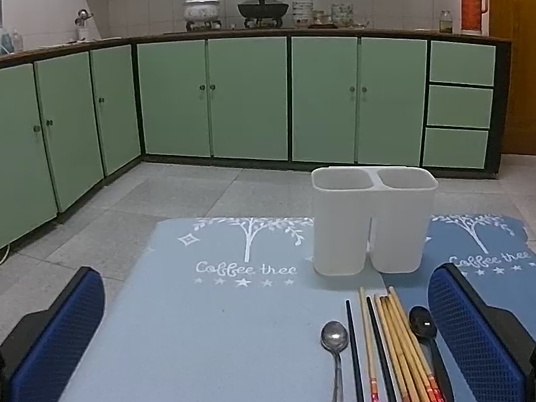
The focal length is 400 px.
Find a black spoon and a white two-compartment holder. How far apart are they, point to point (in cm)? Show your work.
Black spoon: at (421, 323), depth ≈ 37.3 cm
White two-compartment holder: at (373, 213), depth ≈ 45.9 cm
Offset across the image ≈ 11.3 cm
Depth offset = 45.9 - 37.3 = 8.6 cm
Total distance = √(offset across the image² + depth offset²) = √(11.3² + 8.6²) = 14.2 cm
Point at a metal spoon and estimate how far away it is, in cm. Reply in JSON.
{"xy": [333, 335], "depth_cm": 37.5}
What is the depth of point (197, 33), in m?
2.152
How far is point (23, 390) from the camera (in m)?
0.062
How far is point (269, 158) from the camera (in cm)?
228.3
